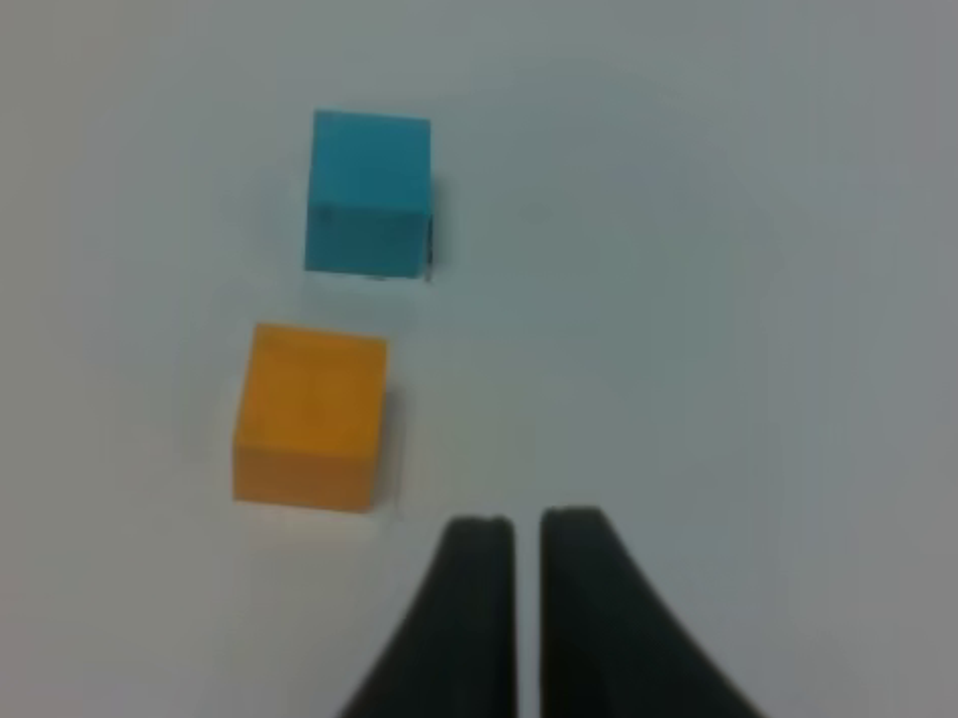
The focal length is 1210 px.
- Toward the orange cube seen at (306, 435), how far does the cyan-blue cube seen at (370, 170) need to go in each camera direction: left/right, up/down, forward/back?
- 1.4 centimeters to the left, 8.0 centimeters down and 5.5 centimeters back
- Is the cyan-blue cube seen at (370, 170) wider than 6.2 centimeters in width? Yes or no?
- no
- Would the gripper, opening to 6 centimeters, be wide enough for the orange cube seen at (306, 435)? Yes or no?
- yes
